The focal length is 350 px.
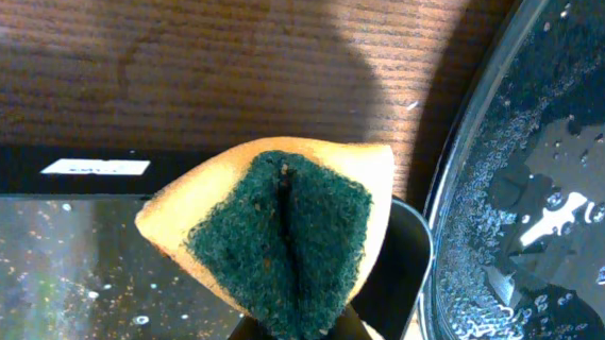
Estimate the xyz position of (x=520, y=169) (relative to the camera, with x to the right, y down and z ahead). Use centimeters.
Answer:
(9.4, 0.0, 14.8)

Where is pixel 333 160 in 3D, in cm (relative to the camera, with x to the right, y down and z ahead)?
(0.7, -0.2, 7.6)

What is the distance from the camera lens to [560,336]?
0.215 meters

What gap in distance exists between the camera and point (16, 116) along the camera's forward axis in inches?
3.89

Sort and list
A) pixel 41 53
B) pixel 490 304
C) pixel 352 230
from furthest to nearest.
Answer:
1. pixel 490 304
2. pixel 41 53
3. pixel 352 230

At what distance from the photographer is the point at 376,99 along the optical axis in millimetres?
123

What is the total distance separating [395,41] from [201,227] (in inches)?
3.47

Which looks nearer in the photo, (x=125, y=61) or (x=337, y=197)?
(x=337, y=197)

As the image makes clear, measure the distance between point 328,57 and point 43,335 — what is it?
14.6 centimetres

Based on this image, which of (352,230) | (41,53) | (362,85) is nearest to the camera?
(352,230)

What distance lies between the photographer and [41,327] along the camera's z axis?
0.127 meters

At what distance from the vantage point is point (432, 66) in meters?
0.122

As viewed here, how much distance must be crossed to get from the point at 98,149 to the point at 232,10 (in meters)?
0.060

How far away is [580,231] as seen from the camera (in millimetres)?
175

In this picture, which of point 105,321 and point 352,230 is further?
point 105,321

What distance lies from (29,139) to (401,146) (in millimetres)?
125

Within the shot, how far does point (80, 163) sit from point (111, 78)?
0.090 feet

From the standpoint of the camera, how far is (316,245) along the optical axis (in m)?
0.070

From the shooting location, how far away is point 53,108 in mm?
100

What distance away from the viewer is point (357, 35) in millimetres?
111

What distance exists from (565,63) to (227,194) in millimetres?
136

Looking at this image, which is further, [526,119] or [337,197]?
[526,119]

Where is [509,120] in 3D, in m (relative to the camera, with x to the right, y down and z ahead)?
(0.081, -0.019, 0.135)
